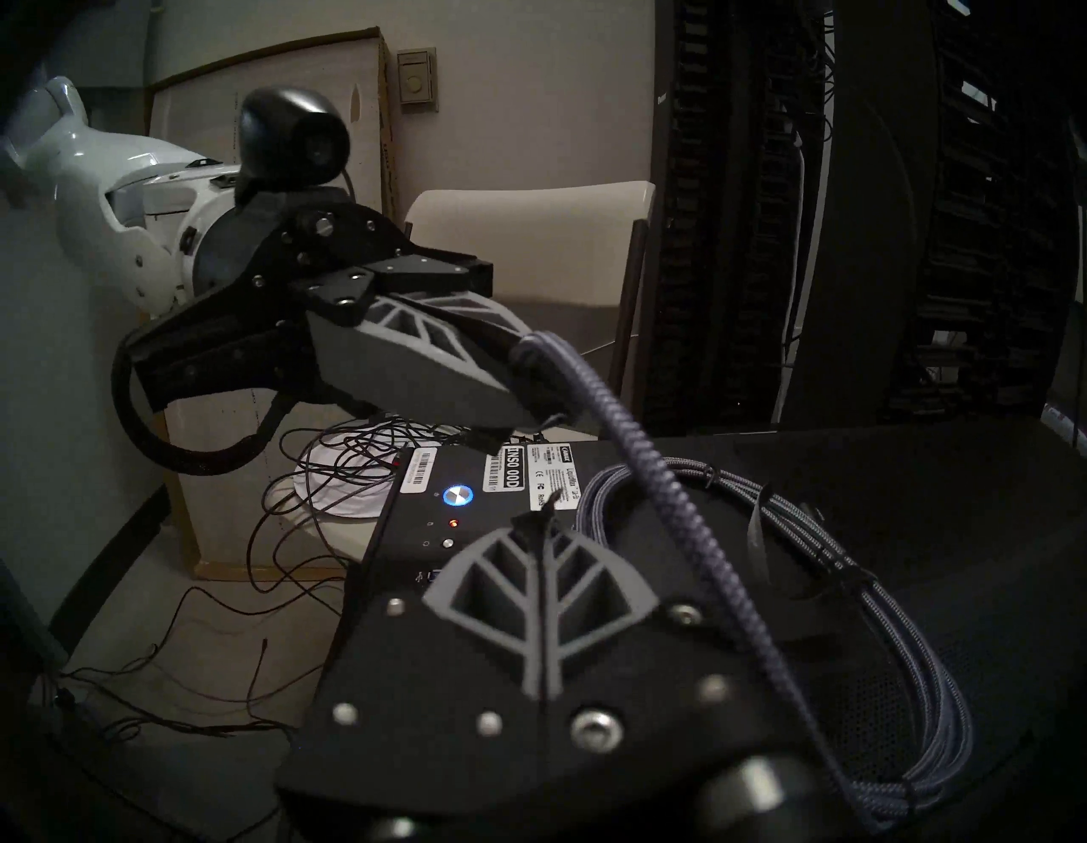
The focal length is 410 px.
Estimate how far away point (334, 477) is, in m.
0.57
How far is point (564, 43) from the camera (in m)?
0.81
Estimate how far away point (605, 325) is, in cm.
111.7
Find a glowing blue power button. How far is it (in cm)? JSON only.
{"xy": [458, 496], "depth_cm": 24.4}
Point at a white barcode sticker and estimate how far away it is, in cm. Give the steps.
Position in the image: (553, 472)
Edge pixels: (527, 478), (577, 475)
Size in pixels = √((577 - 527)² + (478 - 475)²) = 50 px
Actual size ≈ 3.1 cm
Depth = focal length × actual size / size in pixels = 410 × 3.1 / 50 = 25.4 cm
